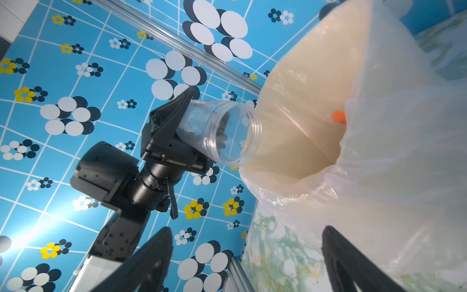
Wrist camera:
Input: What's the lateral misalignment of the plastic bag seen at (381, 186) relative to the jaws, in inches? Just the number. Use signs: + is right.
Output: +3.4
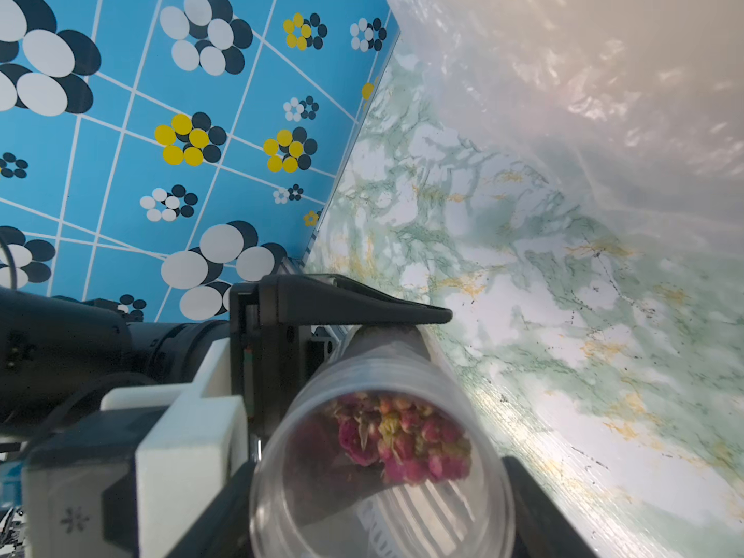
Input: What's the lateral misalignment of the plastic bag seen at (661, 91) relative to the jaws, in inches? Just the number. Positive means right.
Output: +3.0
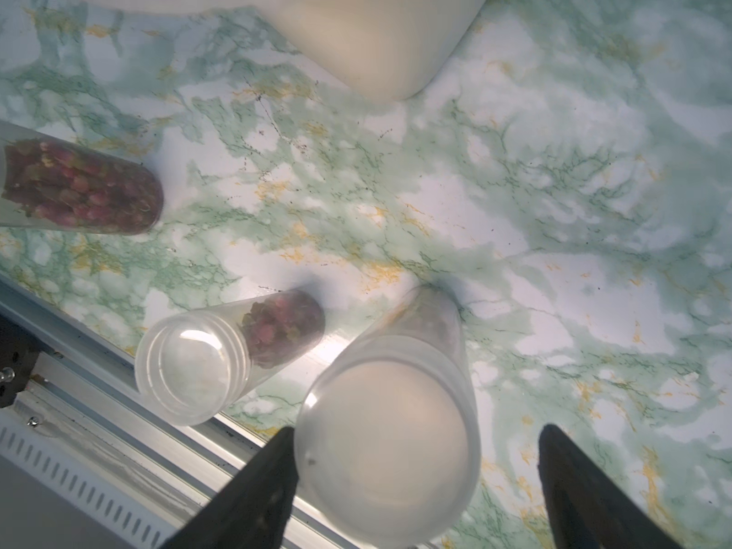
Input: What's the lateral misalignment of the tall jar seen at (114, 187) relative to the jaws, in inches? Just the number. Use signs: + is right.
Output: -9.2
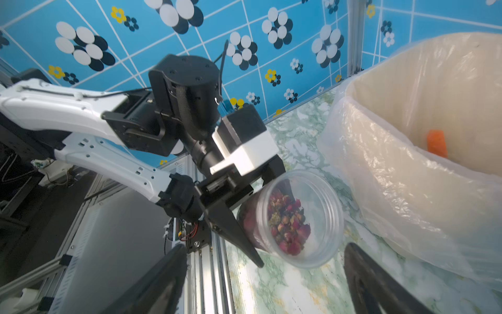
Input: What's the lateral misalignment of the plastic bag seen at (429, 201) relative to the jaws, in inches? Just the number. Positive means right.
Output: +5.8
